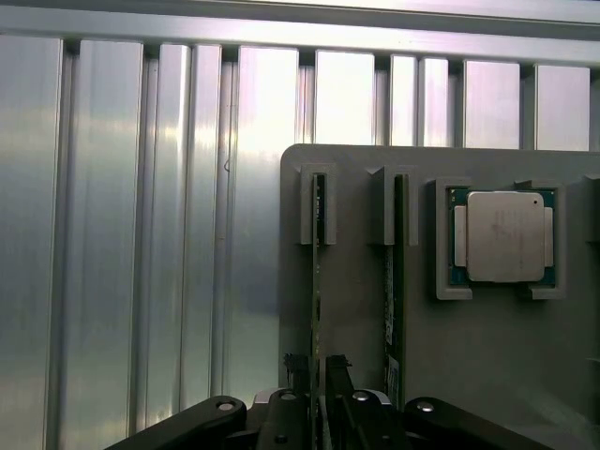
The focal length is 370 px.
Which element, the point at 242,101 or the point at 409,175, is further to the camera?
the point at 242,101

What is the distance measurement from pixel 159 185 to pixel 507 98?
18.9 cm

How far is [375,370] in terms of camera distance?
180 mm

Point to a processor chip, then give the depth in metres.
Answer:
[504,236], 0.172 metres

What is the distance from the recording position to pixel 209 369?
18.3 centimetres

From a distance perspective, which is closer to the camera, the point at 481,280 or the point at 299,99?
the point at 481,280

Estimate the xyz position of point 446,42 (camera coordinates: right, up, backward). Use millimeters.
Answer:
(79, 100, -197)

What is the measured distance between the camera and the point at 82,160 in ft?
0.60

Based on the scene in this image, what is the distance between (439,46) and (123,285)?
0.21 meters

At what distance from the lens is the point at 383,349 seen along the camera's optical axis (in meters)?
0.18

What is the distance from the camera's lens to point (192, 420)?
3.63 inches

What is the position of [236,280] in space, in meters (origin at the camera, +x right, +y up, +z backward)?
(-0.031, -0.026, -0.184)

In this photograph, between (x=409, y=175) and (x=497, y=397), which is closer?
(x=409, y=175)

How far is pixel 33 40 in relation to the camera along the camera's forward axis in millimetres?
183

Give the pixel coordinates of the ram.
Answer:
(317, 273)

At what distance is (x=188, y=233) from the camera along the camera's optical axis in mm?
186

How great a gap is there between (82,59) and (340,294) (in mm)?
176

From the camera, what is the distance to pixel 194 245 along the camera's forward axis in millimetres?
186

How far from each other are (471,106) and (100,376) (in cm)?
23.5

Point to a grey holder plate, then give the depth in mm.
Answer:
[361,178], 184 mm
